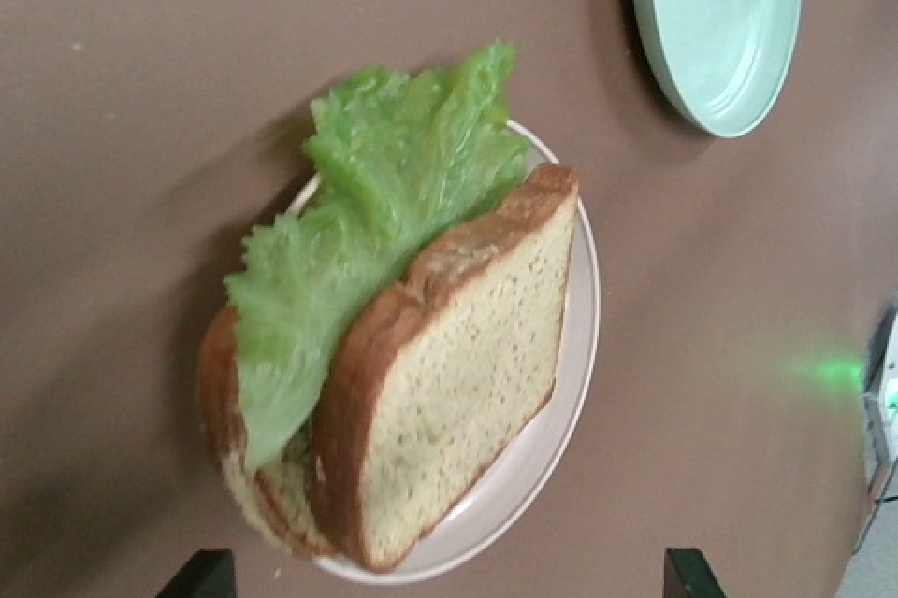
Determine how far the end effector tips are from the sandwich at (x=446, y=378).
1. 89 mm
2. 191 mm
=> 1. 89 mm
